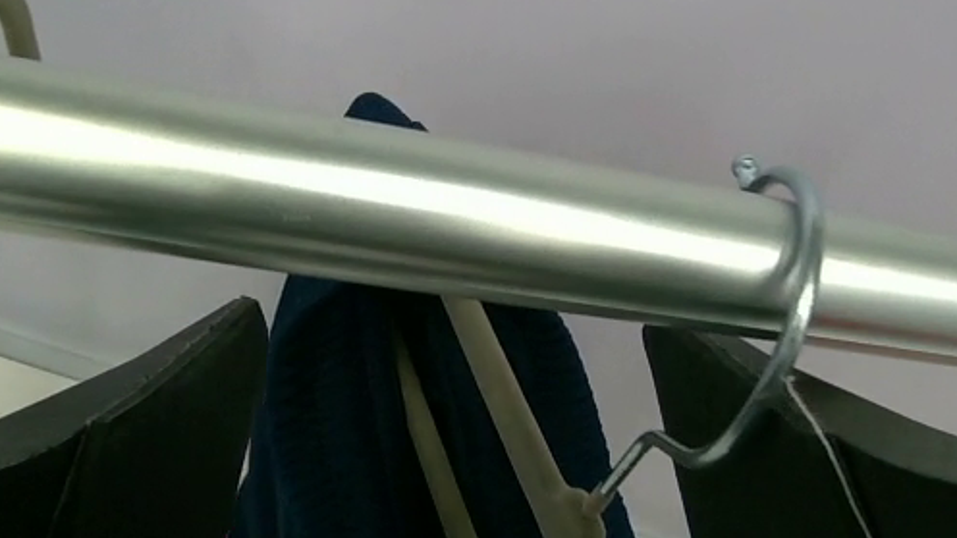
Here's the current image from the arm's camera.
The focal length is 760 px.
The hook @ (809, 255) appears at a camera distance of 9.3 cm.
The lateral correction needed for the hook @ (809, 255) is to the right.
